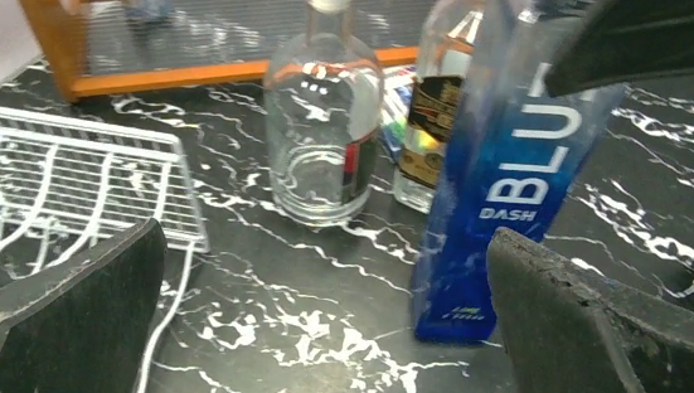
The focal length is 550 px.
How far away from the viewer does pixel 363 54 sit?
15.11 inches

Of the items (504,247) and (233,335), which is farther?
(233,335)

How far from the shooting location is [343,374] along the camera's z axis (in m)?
0.411

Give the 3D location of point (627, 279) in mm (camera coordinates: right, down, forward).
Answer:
(242, 71, 477)

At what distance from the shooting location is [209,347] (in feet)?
1.364

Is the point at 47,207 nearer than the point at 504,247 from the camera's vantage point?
No

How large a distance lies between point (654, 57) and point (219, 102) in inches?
17.37

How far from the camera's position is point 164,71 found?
22.04 inches

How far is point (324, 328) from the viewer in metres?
0.432

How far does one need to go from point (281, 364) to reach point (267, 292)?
60mm

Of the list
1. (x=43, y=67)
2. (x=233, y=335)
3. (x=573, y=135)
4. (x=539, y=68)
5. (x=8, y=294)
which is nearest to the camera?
(x=8, y=294)

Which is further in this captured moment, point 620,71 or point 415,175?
point 415,175

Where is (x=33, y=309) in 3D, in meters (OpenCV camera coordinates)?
(-0.051, 0.018, 0.087)

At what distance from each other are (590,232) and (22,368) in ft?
1.644

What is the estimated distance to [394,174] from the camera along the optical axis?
0.527 metres

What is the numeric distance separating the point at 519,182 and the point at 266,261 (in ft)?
0.796

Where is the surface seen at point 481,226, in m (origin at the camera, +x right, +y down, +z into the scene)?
(0.078, 0.017, 0.320)

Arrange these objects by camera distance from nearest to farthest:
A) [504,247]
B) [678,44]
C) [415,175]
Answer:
[504,247]
[678,44]
[415,175]

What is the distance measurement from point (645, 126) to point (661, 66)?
1.393 ft

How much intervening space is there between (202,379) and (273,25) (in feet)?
1.390

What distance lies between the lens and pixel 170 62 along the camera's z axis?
0.602m

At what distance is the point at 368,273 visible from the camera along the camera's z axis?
1.519 ft

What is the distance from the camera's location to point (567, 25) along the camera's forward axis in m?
0.231
